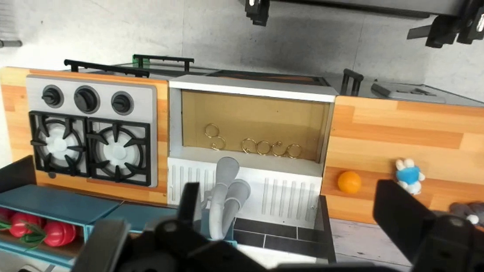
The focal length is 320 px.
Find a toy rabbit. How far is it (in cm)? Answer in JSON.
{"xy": [409, 174], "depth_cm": 53.9}
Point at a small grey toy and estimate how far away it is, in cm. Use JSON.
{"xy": [475, 211], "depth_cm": 55.0}
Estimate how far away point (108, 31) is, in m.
1.19
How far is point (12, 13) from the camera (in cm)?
124.8
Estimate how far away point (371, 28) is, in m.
1.00
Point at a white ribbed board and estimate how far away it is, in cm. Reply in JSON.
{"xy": [282, 202], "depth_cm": 63.7}
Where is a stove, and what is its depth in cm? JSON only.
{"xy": [93, 116], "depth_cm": 70.9}
